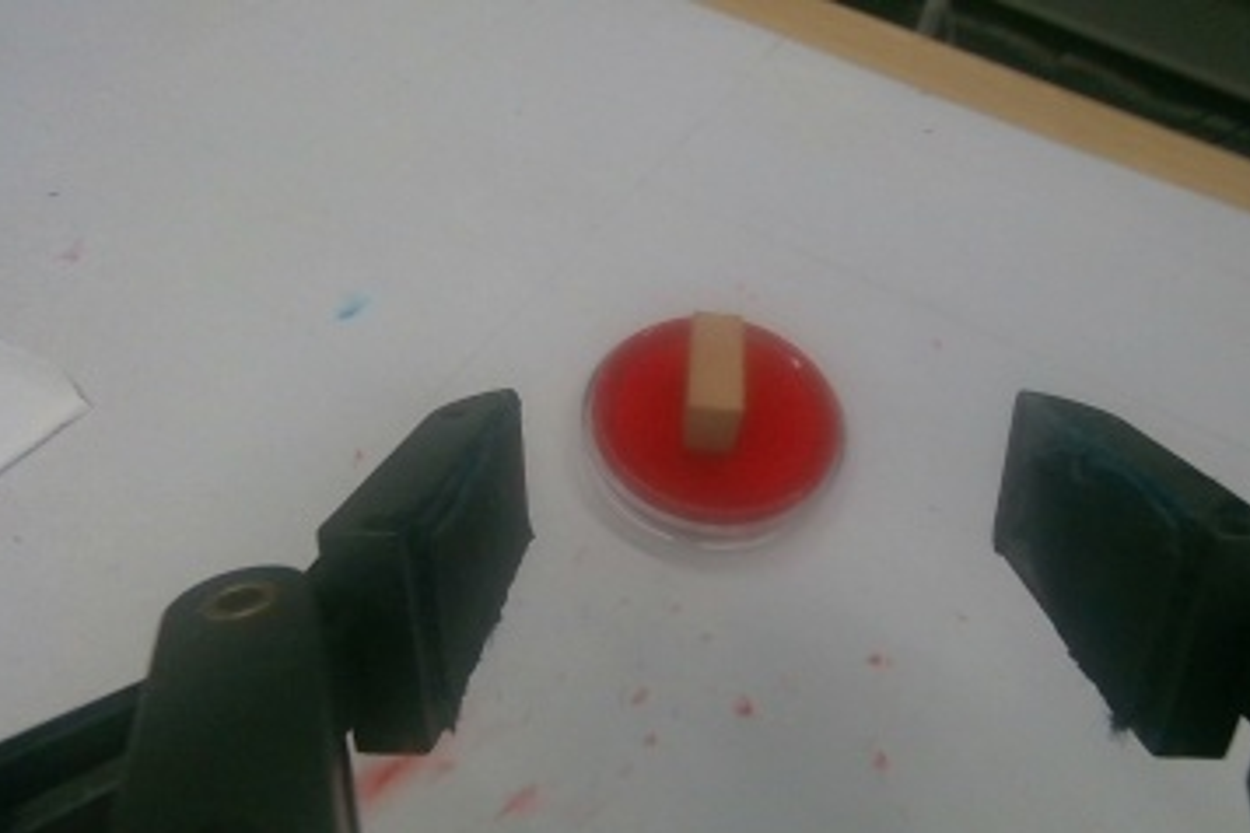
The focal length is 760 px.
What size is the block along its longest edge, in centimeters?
4.0
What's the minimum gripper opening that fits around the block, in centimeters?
1.5
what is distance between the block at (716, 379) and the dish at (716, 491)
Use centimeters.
3.1
